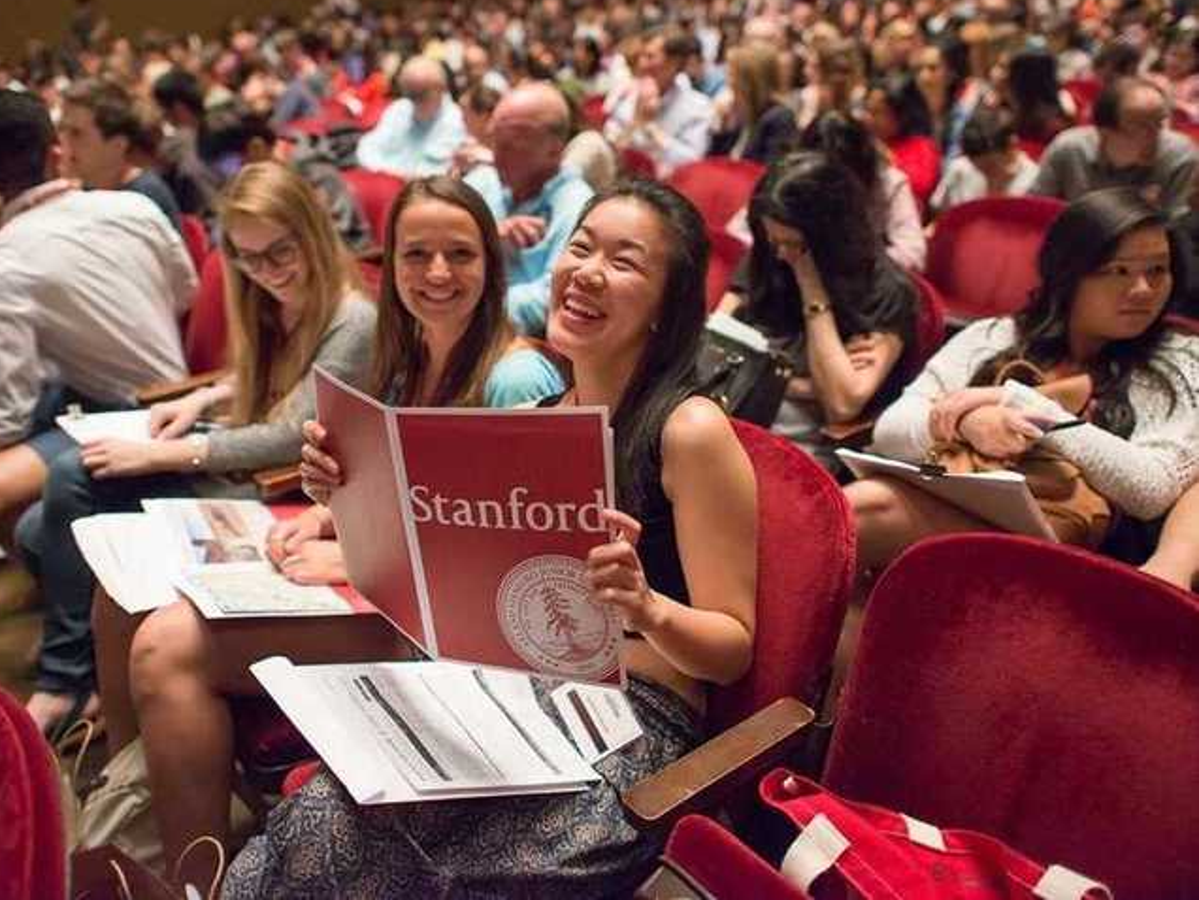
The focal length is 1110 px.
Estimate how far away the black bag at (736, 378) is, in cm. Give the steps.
Edge pixels: (698, 357), (786, 385)
Actual span ≈ 19.0 cm
Span in pixels = √((786 - 698)² + (385 - 357)²) = 92 px
Depth = focal length × actual span / span in pixels = 1110 × 19.0 / 92 = 229.2 cm
